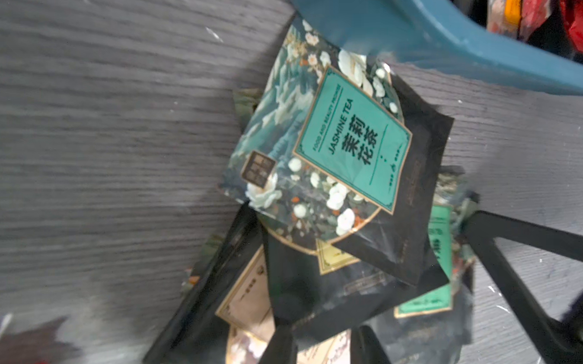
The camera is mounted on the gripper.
Pixel <467, 209> and pixel <51, 327>: which is further from the camera? -> Pixel <467, 209>.
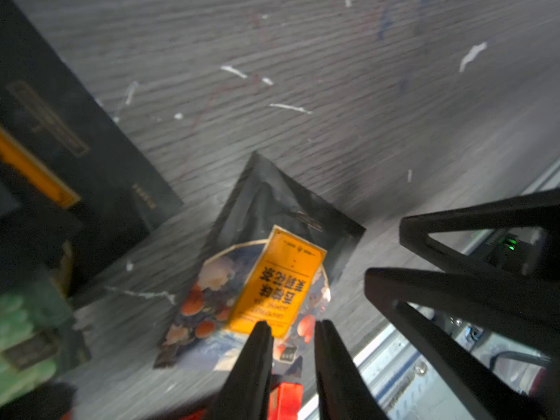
Pixel <95, 123> and pixel <305, 380>: which is further from the camera? -> Pixel <305, 380>.
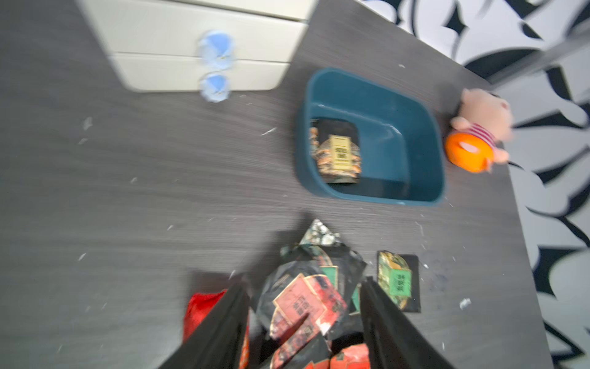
Pixel <438, 281> and pixel <55, 331>: which is further from the camera? -> Pixel <438, 281>.
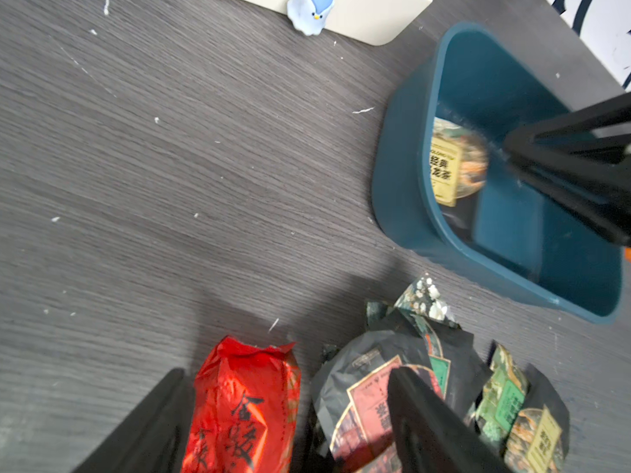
Pixel <482, 351> and pixel <267, 377>: which is further from the camera? -> Pixel <482, 351>.
